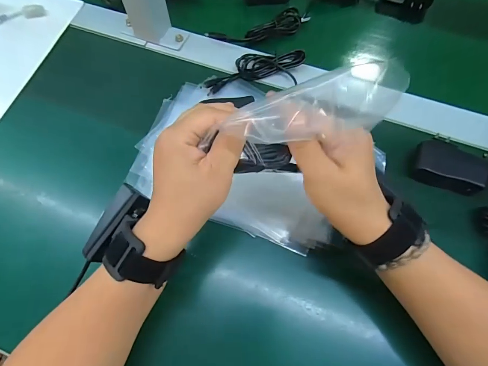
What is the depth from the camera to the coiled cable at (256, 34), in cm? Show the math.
Opposite edges: (205, 34), (310, 16)
Physical size parallel to the image plane ≈ 16.2 cm
Apparent size = sqrt((310 - 205)^2 + (34 - 16)^2) = 107 px
Focal length ≈ 290 px
Depth = focal length * physical size / apparent size = 290 * 16.2 / 107 = 43.9 cm
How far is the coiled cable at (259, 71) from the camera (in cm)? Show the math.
Opposite edges: (204, 85), (305, 52)
Physical size parallel to the image plane ≈ 14.3 cm
Apparent size = sqrt((305 - 204)^2 + (85 - 52)^2) = 106 px
Depth = focal length * physical size / apparent size = 290 * 14.3 / 106 = 39.1 cm
